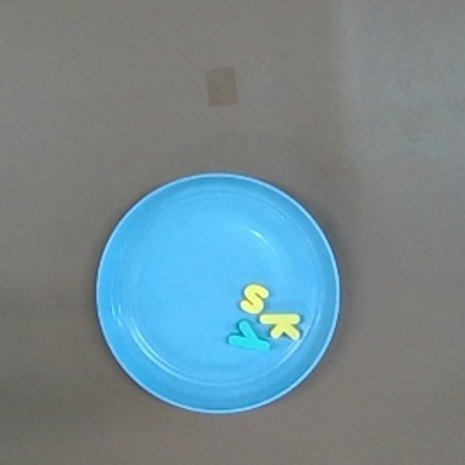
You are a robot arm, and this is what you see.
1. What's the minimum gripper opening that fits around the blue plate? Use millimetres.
approx. 196 mm
